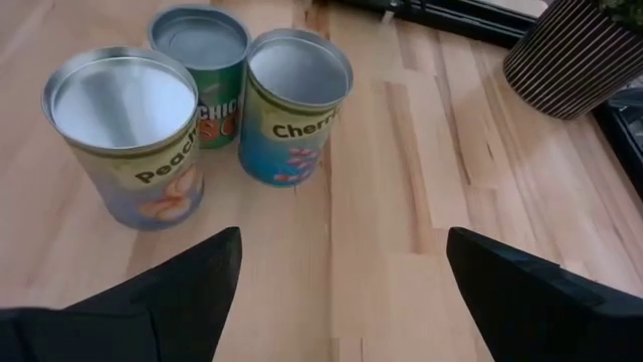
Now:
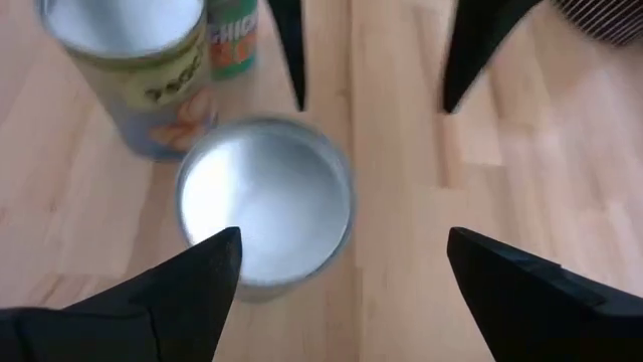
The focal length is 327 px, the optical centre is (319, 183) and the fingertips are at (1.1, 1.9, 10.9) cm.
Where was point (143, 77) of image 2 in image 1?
[136, 164]
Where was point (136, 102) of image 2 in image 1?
[127, 183]
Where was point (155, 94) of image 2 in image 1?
[146, 176]
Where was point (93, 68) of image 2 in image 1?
[90, 157]
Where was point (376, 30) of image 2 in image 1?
[352, 104]
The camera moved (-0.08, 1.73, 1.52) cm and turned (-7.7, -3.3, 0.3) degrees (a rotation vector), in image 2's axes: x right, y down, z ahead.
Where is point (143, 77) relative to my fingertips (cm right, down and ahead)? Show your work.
Same point in image 1: (136, 164)
Lens distortion: small
Corrected for the turn = (136, 164) rotated by (7.7, 3.3, -0.3) degrees = (157, 121)
Parallax in y = 121 − 77 = 44 px
Pixels from centre = 121 − 183 = -62 px
Depth = (focal length × move down − pixels from centre × move ahead) ÷ parallax = (327 × 1.73 − (-62) × 1.52) ÷ 44 = (565.71 − (-94.24)) ÷ 44 = 659.95 ÷ 44 = 15.0 cm
Right of the camera = (x − centre x) × depth ÷ focal length = (143 − 319) × 15.0 ÷ 327 = -8.1 cm
Down from the camera = (y − centre y) × depth ÷ focal length = (77 − 183) × 15.0 ÷ 327 = -4.9 cm
From the fingertips = (right, down, depth) − fingertips = (-8.1, -4.9, 15.0) − (1.1, 1.9, 10.9) = (-9.2, -6.8, 4.1) cm
Is that point where the fingertips would close? no
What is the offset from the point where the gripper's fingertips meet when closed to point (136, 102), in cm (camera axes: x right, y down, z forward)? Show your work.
Same point in image 1: (127, 183)
Lens distortion: small
Corrected for the turn = (127, 183) rotated by (7.7, 3.3, -0.3) degrees = (150, 140)
Parallax in y = 140 − 102 = 38 px
Pixels from centre = 140 − 183 = -43 px
Depth = (focal length × move down − pixels from centre × move ahead) ÷ parallax = (327 × 1.73 − (-43) × 1.52) ÷ 38 = (565.71 − (-65.36)) ÷ 38 = 631.07 ÷ 38 = 16.6 cm
Right of the camera = (x − centre x) × depth ÷ focal length = (136 − 319) × 16.6 ÷ 327 = -9.3 cm
Down from the camera = (y − centre y) × depth ÷ focal length = (102 − 183) × 16.6 ÷ 327 = -4.1 cm
From the fingertips = (right, down, depth) − fingertips = (-9.3, -4.1, 16.6) − (1.1, 1.9, 10.9) = (-10.4, -6.0, 5.7) cm
Is that point where the fingertips would close? no
